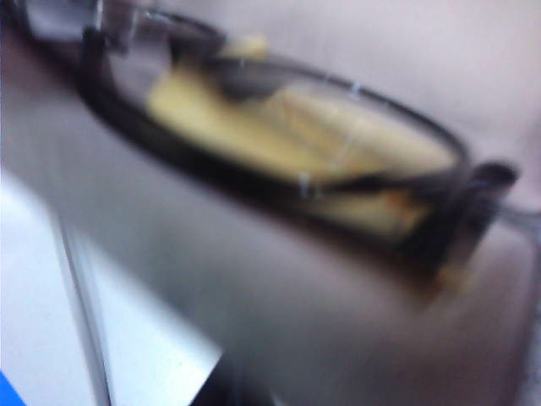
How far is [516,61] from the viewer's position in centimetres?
9.6

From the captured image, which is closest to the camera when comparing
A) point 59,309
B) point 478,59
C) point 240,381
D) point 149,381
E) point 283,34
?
point 240,381

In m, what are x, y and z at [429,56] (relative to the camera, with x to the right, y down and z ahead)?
(0.044, -0.041, 0.110)

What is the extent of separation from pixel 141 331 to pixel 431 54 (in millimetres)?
140

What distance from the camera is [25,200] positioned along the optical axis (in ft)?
0.59

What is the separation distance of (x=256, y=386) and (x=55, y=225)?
13.5cm

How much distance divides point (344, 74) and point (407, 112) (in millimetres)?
23

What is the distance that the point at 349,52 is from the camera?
117mm

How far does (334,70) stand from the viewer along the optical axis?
121 mm

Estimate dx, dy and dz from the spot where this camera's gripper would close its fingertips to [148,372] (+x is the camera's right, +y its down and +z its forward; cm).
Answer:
(-4.0, 2.9, 5.4)

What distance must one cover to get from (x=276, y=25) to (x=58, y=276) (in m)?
0.14

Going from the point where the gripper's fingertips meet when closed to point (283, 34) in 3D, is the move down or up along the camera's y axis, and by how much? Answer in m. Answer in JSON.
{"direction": "up", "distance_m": 0.093}

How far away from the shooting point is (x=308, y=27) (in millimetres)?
124

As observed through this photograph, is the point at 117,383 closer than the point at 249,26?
No

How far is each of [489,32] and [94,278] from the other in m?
0.17

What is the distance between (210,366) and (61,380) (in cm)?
8.0

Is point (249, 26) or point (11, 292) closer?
point (249, 26)

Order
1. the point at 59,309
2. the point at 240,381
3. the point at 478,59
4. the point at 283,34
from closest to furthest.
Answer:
1. the point at 240,381
2. the point at 478,59
3. the point at 283,34
4. the point at 59,309

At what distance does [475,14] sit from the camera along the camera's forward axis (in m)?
0.10

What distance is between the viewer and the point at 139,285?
151 mm

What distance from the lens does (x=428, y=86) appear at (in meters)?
0.11

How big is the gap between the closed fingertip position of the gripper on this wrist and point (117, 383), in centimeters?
8.9

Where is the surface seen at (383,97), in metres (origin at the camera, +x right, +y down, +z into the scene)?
(0.032, -0.031, 0.114)

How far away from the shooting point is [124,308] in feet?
0.51

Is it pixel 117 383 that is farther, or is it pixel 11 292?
pixel 11 292

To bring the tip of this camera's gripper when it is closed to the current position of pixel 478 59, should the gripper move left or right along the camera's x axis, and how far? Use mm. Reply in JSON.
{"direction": "right", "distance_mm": 63}

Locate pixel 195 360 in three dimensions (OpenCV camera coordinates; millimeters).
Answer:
(-29, 58, 140)
